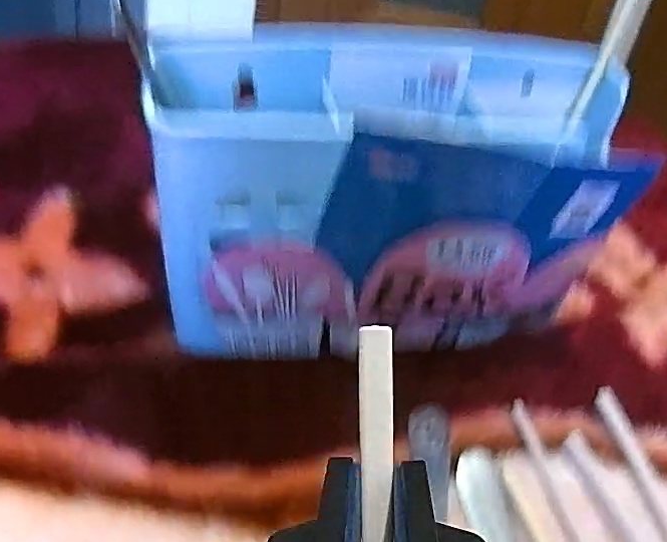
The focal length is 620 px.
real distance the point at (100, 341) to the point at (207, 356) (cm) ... 5.4
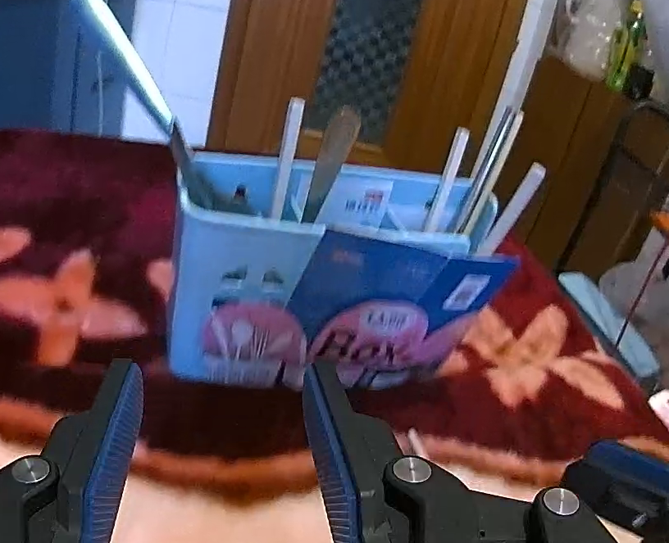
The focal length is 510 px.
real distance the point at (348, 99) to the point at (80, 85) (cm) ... 78.9
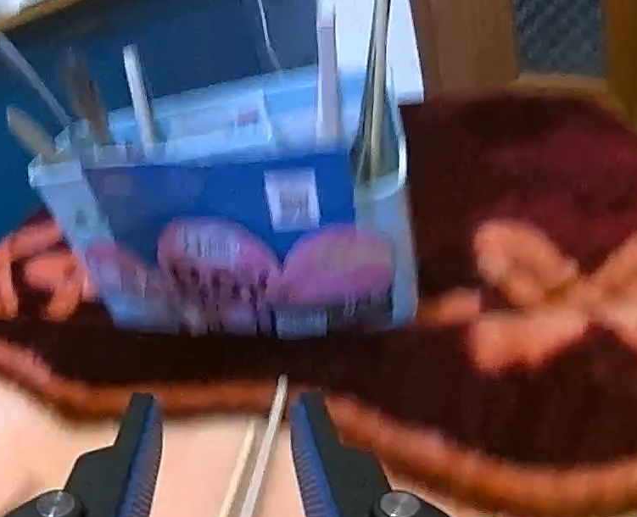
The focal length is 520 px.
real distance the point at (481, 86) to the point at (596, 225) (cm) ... 123.5
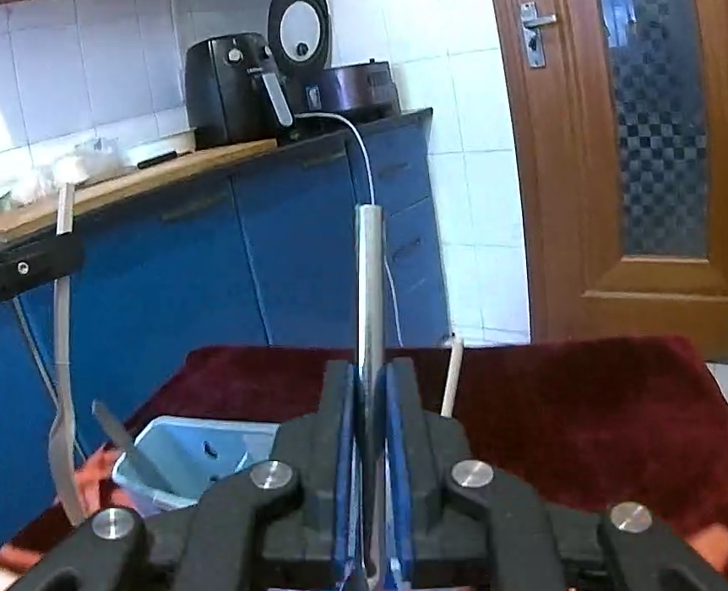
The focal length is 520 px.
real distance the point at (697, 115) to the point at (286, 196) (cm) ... 104.3
